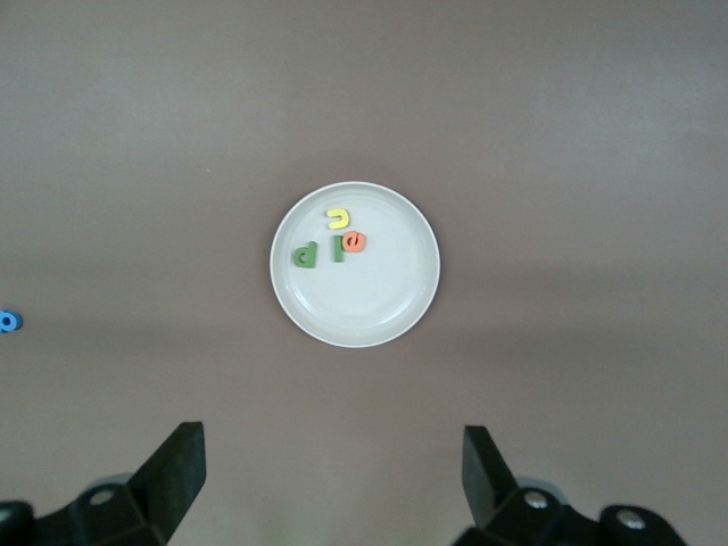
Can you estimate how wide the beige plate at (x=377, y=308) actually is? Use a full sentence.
The beige plate at (x=377, y=308) is approximately 199 mm in width.
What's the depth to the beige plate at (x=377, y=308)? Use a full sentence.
The z-distance from the camera to the beige plate at (x=377, y=308) is 545 mm.
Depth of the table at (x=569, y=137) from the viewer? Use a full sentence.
Relative to the camera, the table at (x=569, y=137) sits at a depth of 502 mm.
